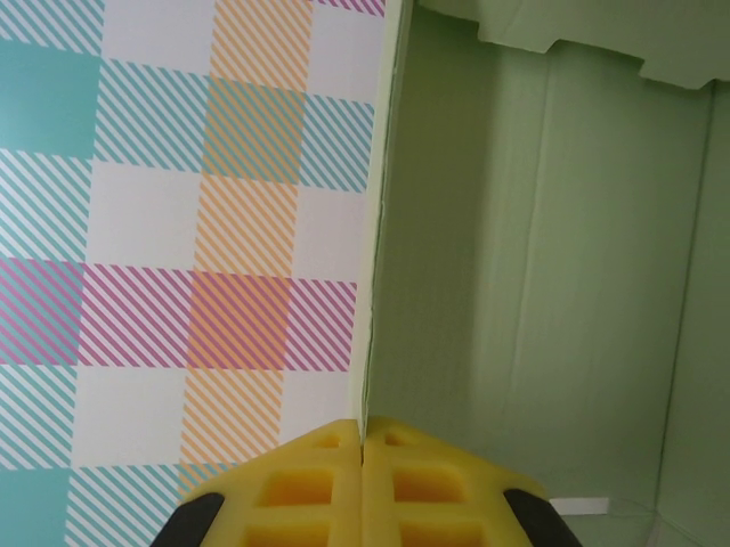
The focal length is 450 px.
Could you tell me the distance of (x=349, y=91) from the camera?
43.2cm

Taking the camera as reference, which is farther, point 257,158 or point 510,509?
point 257,158

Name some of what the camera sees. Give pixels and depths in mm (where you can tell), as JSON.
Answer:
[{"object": "plaid wall", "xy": [171, 228], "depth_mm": 395}, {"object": "box", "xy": [548, 285]}]

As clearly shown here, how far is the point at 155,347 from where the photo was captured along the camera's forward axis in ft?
1.292

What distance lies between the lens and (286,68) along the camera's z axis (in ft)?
1.368

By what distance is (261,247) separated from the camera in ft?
1.360

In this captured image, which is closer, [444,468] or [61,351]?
[444,468]

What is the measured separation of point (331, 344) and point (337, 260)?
0.082m

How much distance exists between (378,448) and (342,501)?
0.047 feet

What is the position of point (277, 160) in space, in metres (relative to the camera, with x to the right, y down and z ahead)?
(-0.075, -0.107, 0.417)

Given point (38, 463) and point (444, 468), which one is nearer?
point (444, 468)

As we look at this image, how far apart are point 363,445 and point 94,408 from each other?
39.1cm

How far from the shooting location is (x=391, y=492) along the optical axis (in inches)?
2.51

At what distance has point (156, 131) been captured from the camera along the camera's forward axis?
390 millimetres

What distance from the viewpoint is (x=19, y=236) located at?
0.366 meters

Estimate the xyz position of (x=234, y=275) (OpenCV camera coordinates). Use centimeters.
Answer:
(-11.3, 0.0, 40.9)

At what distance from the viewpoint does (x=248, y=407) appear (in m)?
0.415

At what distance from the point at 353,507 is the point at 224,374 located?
37.2cm
